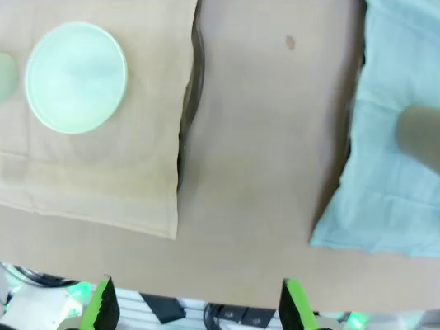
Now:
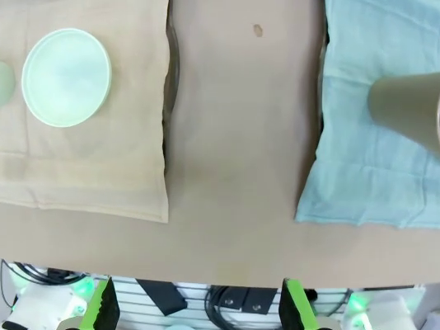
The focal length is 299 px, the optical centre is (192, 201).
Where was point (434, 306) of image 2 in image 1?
[427, 321]
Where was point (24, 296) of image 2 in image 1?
[17, 296]
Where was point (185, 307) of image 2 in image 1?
[184, 316]
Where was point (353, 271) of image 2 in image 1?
[360, 297]
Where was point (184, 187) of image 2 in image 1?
[197, 204]
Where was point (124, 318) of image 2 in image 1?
[120, 322]
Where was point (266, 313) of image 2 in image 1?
[265, 326]
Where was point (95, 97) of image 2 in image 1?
[106, 102]
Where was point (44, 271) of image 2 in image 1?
[40, 273]
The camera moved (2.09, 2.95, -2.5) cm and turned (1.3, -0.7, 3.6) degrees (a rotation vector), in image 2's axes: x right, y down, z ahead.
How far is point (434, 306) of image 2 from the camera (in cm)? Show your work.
Match in image 1: (427, 321)
Lens distortion: too large to triangulate
Depth ≈ 150.6 cm
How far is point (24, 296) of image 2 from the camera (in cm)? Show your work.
Match in image 1: (17, 296)
Lens distortion: too large to triangulate
Depth ≈ 58.1 cm
